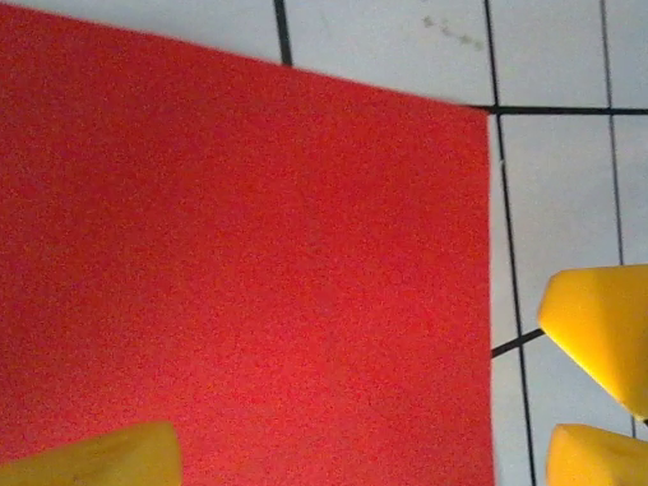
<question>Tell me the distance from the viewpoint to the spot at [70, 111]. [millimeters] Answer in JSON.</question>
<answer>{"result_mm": 121}</answer>
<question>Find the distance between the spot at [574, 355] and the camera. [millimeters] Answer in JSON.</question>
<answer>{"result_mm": 111}</answer>
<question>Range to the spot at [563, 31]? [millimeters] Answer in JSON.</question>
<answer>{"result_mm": 239}</answer>
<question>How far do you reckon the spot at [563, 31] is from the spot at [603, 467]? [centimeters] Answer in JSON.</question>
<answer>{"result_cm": 22.9}</answer>
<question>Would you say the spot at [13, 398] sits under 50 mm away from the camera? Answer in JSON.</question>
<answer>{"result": false}</answer>
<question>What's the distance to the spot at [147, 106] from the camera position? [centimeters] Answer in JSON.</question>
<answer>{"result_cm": 13.0}</answer>
